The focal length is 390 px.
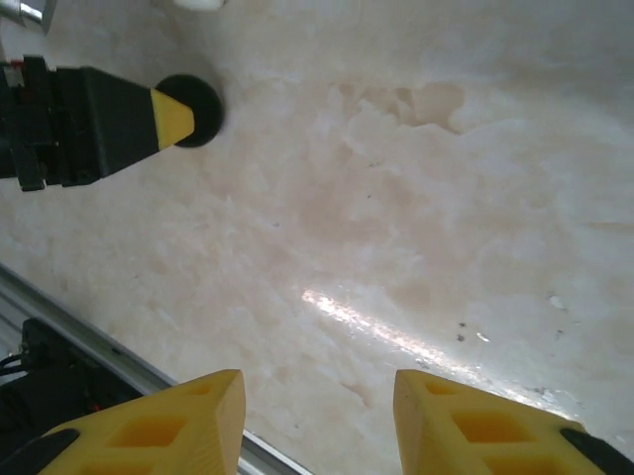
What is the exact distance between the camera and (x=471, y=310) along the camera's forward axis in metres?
0.229

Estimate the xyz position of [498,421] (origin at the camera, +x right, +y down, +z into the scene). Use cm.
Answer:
(3.3, 3.3, 7.0)

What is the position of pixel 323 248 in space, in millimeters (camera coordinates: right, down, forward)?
(4, 5, 266)

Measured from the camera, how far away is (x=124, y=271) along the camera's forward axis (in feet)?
1.189

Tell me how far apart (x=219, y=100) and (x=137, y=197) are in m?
0.121

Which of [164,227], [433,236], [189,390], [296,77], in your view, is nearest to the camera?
[189,390]

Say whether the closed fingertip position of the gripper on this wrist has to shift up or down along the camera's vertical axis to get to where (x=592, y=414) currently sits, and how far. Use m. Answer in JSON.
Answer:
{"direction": "down", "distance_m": 0.058}

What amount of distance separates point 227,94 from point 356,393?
0.763 feet

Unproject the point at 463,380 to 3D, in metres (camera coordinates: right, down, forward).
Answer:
(0.089, 0.085, 0.237)

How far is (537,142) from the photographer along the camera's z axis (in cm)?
20.1

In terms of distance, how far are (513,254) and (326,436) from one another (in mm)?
187

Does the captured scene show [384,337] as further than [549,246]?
Yes

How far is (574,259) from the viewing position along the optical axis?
7.95 inches

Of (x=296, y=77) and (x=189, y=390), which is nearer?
(x=189, y=390)

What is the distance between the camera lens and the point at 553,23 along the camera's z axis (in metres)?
0.191

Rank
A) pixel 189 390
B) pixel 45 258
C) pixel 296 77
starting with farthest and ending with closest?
pixel 45 258, pixel 296 77, pixel 189 390

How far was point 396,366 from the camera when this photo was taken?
0.255 m

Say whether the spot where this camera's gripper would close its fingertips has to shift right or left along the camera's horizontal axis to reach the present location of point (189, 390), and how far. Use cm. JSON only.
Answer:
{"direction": "left", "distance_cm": 2.7}

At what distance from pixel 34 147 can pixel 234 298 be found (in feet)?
0.544

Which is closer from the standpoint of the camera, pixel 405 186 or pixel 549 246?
pixel 549 246

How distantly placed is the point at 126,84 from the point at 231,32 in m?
0.094

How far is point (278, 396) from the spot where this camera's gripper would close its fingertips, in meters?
0.228

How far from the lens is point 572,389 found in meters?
0.211

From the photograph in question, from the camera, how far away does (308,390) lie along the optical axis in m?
0.289

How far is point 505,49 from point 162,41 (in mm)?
247

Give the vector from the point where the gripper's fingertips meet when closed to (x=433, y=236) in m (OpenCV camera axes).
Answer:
(0.069, -0.039, 0.139)

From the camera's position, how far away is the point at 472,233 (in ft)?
0.730
